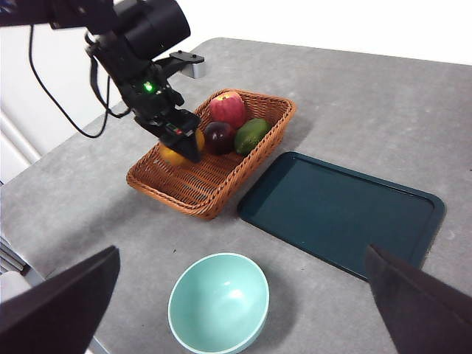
Q1. Would the dark teal tray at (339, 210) remain out ahead of the end effector after it moves 200mm forward? Answer yes or no.
A1. yes

Q2. Is the dark teal tray right of the gripper or left of it?
A2. Relative to my fingers, the dark teal tray is on my right.

